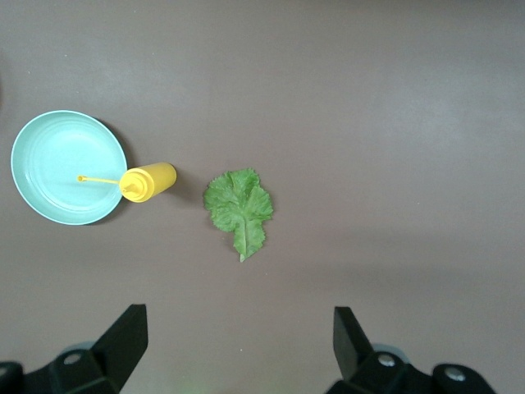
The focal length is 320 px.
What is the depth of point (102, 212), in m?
0.564
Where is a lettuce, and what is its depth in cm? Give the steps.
Pixel: (239, 208)
Edge pixels: (221, 175), (262, 245)
Size in pixels = √((262 - 221)² + (245 - 175)²) = 81 px
Actual size ≈ 14.9 cm
Depth = focal length × actual size / size in pixels = 320 × 14.9 / 81 = 58.9 cm
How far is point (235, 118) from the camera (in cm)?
56.0
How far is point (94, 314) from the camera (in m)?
0.619
